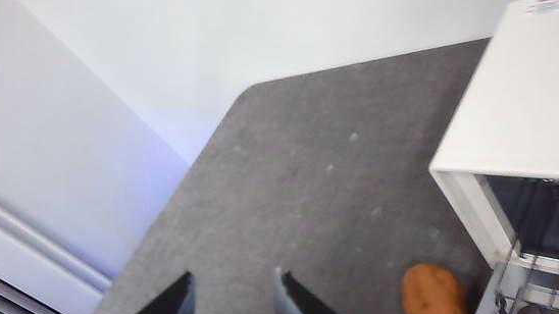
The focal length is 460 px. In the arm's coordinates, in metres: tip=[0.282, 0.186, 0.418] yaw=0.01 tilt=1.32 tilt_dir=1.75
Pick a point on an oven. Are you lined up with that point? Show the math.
Oven: pixel (508, 103)
Where the gripper would land, going straight down: below the image
Gap right in the image ≈ 0.142 m
Gap up in the image ≈ 0.245 m
Image right, in the arm's axes = (cos(yaw), sin(yaw)) = (cos(0.01), sin(0.01)) = (1.000, 0.010)
Image up, in the arm's axes = (-sin(yaw), cos(yaw)) = (-0.010, 1.000)
Move = gap right × image right + gap up × image up = 0.142 × (1.000, 0.010) + 0.245 × (-0.010, 1.000) = (0.140, 0.246) m
New position = tip + move = (0.282, 0.186) + (0.140, 0.246) = (0.422, 0.432) m
Length of the move = √(0.140² + 0.246²) = 0.283 m
Lined up (within 0.02 m)? 0.283 ≥ 0.02, so no
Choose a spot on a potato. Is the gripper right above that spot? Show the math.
Potato: pixel (434, 303)
Where the gripper would land, going straight down: below the image
Gap right in the image ≈ 0.018 m
Gap up in the image ≈ 0.206 m
Image right, in the arm's axes = (cos(yaw), sin(yaw)) = (cos(0.01), sin(0.01)) = (1.000, 0.010)
Image up, in the arm's axes = (-sin(yaw), cos(yaw)) = (-0.010, 1.000)
Move = gap right × image right + gap up × image up = 0.018 × (1.000, 0.010) + 0.206 × (-0.010, 1.000) = (0.016, 0.206) m
New position = tip + move = (0.282, 0.186) + (0.016, 0.206) = (0.298, 0.392) m
Length of the move = √(0.016² + 0.206²) = 0.207 m
Lined up (within 0.02 m)? 0.207 ≥ 0.02, so no
